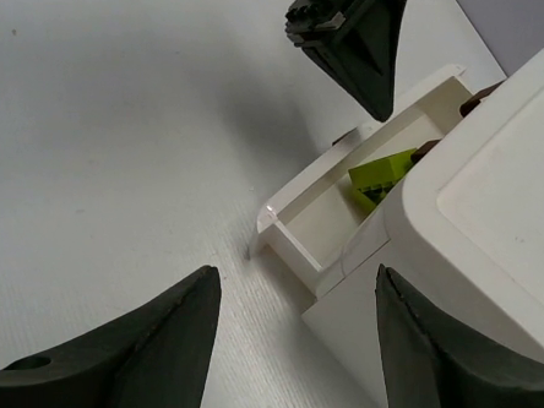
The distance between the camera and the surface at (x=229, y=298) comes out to 423 mm.
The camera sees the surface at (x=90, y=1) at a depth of 520 mm.
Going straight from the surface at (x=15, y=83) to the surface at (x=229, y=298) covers 285 mm.
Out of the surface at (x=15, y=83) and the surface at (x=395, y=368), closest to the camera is the surface at (x=395, y=368).
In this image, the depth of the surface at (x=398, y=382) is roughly 107 mm.
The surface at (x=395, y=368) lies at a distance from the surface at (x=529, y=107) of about 179 mm.
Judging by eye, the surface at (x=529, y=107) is 232 mm from the camera.
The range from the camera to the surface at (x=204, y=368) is 130 mm.
